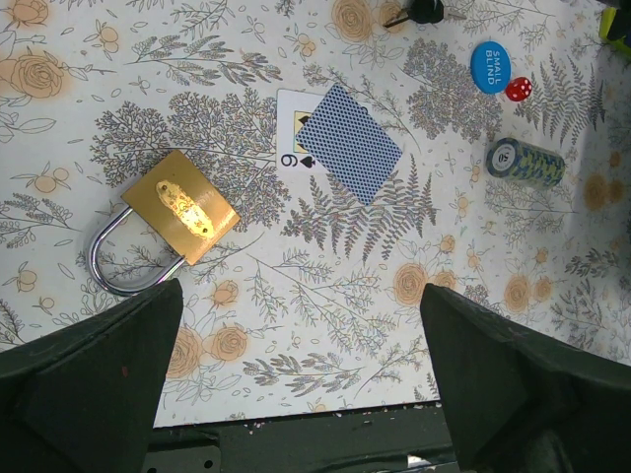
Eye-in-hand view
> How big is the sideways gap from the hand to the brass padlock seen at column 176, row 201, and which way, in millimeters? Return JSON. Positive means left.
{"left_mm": 86}
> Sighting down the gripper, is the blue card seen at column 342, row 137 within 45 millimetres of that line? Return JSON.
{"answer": false}
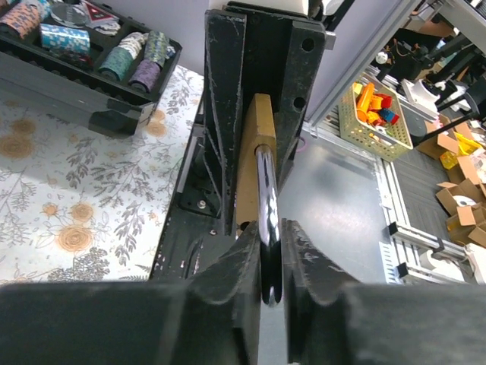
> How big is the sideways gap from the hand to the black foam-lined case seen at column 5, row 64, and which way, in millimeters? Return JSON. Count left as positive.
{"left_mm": 298}
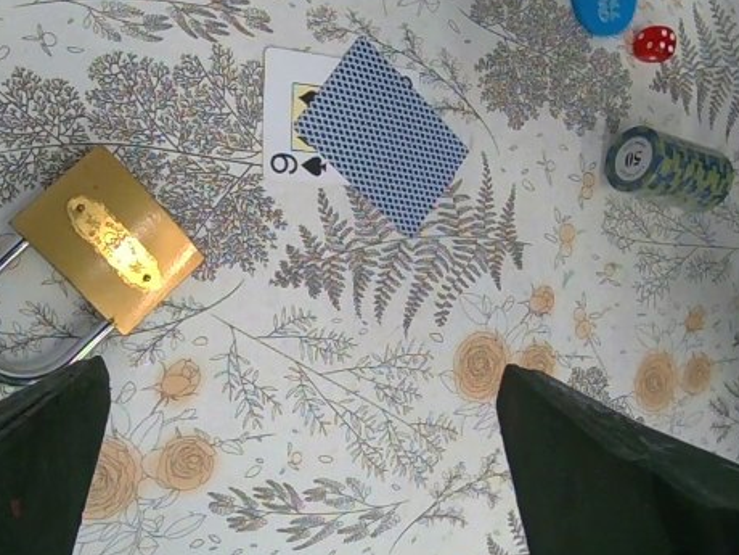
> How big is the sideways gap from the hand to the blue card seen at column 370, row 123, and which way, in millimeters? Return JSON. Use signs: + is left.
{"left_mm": -30}
